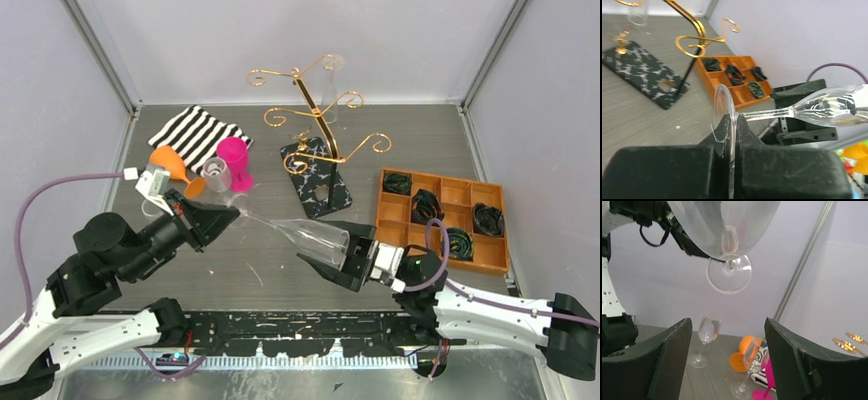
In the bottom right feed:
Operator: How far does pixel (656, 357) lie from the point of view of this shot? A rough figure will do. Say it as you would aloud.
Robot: eight centimetres
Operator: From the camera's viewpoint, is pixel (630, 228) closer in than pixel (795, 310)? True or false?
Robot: true
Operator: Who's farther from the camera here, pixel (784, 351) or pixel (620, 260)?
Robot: pixel (620, 260)
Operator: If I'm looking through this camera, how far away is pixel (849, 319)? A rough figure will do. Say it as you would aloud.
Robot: seventy-one centimetres
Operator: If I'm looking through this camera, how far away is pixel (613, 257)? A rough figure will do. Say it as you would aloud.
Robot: sixty-one centimetres
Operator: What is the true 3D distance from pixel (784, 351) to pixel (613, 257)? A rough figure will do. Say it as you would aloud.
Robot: seventy-one centimetres
